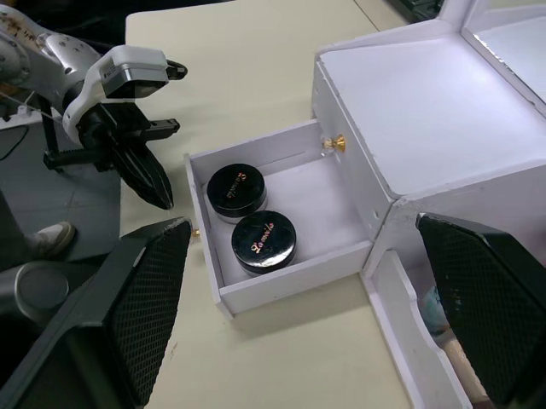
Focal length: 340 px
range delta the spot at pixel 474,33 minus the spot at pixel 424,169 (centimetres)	8.0
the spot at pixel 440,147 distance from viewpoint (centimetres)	21.6
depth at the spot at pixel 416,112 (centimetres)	23.7
